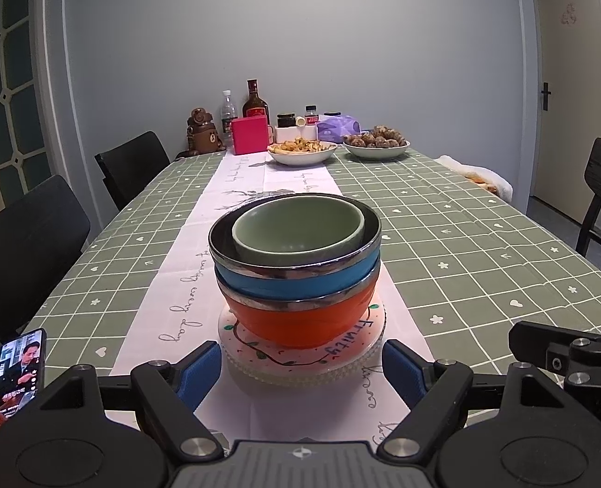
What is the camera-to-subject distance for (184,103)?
1242mm

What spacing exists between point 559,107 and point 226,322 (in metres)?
2.989

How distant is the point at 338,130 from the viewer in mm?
1141

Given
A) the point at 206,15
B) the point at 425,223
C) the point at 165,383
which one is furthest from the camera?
the point at 206,15

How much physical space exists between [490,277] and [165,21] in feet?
4.566

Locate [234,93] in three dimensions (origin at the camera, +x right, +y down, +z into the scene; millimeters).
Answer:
(-255, -592, 1251)

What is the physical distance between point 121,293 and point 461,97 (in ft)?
4.973

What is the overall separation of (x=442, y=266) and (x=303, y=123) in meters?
0.971

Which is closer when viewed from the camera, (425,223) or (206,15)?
(425,223)

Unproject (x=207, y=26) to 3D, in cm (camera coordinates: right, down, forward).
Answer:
(-35.6, -85.1, 111.8)

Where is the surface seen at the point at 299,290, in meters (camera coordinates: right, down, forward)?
(-0.001, 0.029, 0.212)

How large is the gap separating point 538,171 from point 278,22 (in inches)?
100.49

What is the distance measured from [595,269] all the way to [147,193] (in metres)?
0.941

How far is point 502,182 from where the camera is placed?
3.893 ft

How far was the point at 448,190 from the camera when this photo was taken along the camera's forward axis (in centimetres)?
65.5

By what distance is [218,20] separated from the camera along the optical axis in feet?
3.645

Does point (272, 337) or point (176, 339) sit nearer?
point (272, 337)

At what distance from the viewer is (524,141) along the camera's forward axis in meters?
1.430

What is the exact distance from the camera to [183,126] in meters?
1.280

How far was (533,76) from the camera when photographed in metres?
1.277

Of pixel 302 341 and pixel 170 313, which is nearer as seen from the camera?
pixel 302 341

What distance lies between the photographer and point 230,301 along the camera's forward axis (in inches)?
9.29

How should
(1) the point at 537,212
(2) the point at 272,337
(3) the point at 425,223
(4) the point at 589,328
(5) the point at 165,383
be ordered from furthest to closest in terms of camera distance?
(1) the point at 537,212 > (3) the point at 425,223 > (4) the point at 589,328 > (2) the point at 272,337 > (5) the point at 165,383
